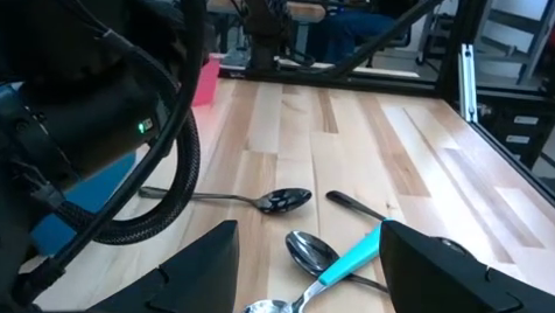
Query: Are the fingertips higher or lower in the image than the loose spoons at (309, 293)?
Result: Higher.
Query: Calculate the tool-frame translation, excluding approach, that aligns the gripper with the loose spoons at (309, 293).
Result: Right 1.4 centimetres; down 12.0 centimetres.
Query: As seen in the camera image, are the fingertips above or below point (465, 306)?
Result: Above.
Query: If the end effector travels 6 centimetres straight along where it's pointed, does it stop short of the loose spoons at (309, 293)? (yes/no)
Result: Yes.
